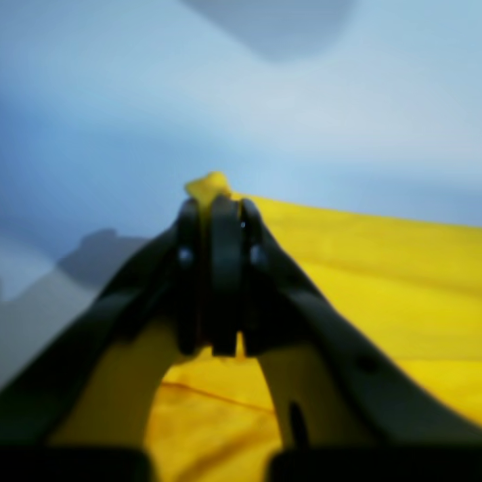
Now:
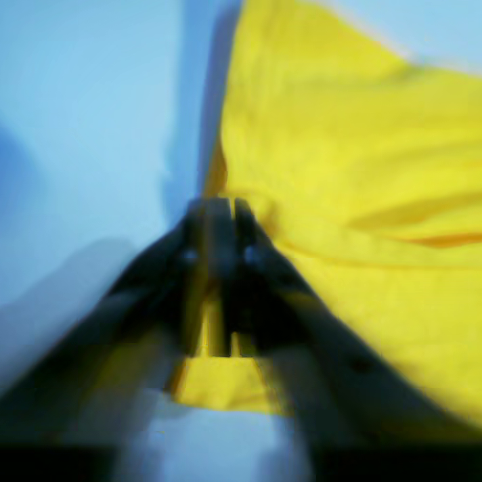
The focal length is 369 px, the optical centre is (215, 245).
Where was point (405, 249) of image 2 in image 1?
hidden
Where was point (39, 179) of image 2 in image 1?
out of view
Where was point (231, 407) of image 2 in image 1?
out of view
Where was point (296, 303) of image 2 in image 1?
on the gripper
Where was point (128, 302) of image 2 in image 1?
on the gripper
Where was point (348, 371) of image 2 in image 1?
on the gripper
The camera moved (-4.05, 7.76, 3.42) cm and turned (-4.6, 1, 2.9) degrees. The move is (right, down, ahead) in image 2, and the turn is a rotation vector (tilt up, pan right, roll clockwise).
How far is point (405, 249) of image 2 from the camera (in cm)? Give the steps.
In image 1: hidden, so can't triangulate
Depth ≈ 18.9 cm
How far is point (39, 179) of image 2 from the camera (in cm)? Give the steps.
In image 1: out of view, so can't triangulate
Depth ≈ 17.7 cm
